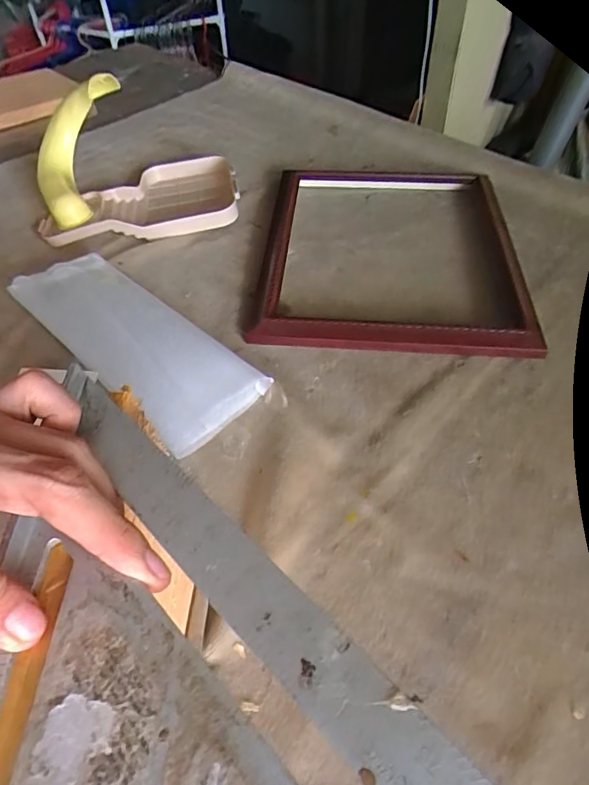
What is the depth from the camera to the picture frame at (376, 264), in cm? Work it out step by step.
Edge pixels: (246, 329), (546, 344)
Real size across the view ~ 32.2 cm
Size in pixels = sqrt((546 - 246)**2 + (344 - 329)**2) = 300 px
Focal length ~ 490 px
Distance = focal length * real size / size in pixels = 490 * 32.2 / 300 = 52.6 cm
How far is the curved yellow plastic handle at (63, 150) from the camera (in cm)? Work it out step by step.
Edge pixels: (97, 73), (62, 230)
Real size across the view ~ 18.0 cm
Size in pixels = sqrt((97 - 62)**2 + (230 - 73)**2) = 161 px
Distance = focal length * real size / size in pixels = 490 * 18.0 / 161 = 54.8 cm
